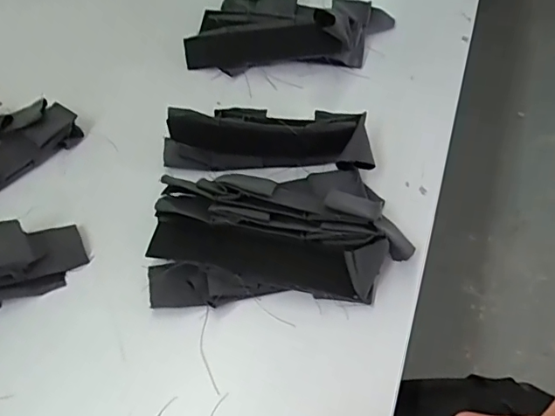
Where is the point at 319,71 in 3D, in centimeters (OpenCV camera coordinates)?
(5.3, -17.2, 65.0)

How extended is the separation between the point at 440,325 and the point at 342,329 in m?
0.892

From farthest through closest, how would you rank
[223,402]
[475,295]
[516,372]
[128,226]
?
[475,295], [516,372], [128,226], [223,402]

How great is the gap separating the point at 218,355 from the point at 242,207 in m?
0.124

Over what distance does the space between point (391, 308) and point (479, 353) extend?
878 mm

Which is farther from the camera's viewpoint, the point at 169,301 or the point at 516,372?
the point at 516,372

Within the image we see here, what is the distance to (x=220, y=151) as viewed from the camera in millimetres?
535

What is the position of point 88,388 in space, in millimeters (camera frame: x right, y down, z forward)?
(-146, 140, 400)

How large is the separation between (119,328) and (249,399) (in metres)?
0.123

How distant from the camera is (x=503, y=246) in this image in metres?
1.409

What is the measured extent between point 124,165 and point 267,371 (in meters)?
0.267

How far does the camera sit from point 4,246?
0.430 metres

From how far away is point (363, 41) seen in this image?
2.187ft

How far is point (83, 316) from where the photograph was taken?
0.436 metres

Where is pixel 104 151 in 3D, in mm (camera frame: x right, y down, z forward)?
(-188, -61, 562)

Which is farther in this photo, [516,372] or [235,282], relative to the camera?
[516,372]

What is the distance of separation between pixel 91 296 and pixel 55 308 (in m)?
0.031

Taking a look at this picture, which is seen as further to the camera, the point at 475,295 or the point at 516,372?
the point at 475,295

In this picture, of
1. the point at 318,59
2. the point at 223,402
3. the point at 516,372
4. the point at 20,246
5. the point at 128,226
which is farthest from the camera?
the point at 516,372

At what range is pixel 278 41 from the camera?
624 millimetres

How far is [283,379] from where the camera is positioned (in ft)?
1.330

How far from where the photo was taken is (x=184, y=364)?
408mm

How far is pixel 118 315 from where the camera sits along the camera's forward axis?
432 mm
